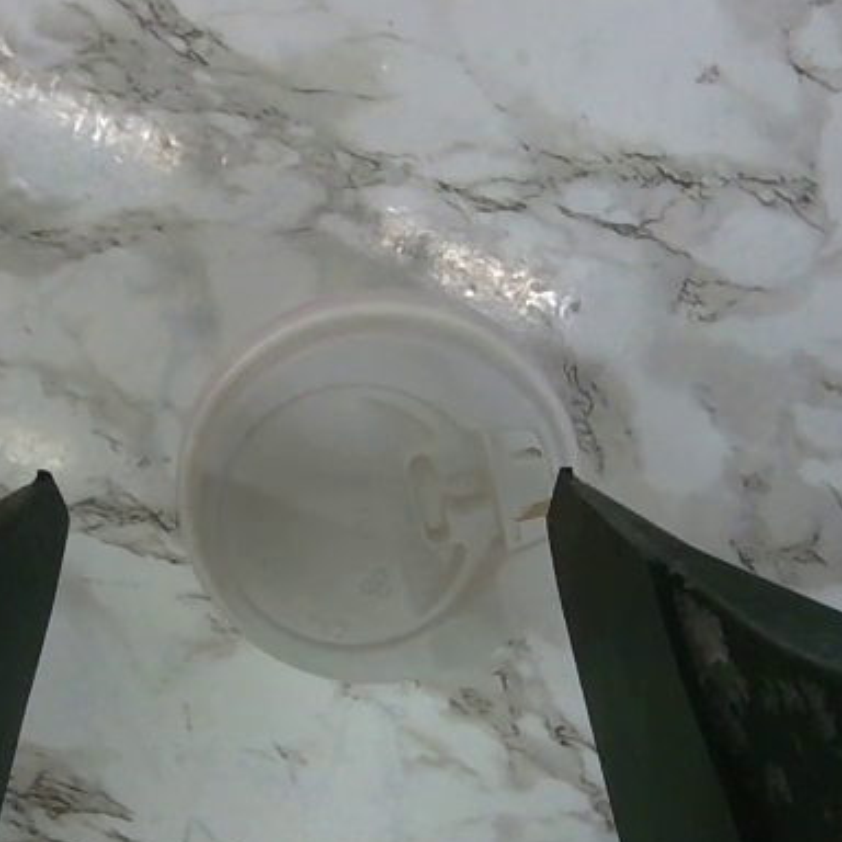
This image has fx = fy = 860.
Q: whats the distance to the round white lid at (367,494) from the gripper fingers
Answer in cm. A rough figure will do.
A: 3 cm.
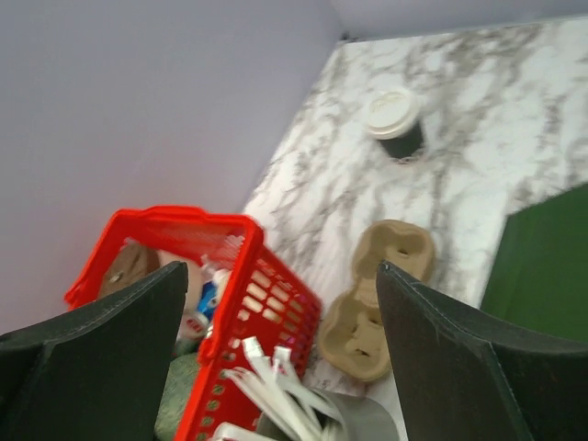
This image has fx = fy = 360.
Q: whats the distance to the cup at (393,116) from the gripper fingers
A) 24 cm
B) 44 cm
A: B)
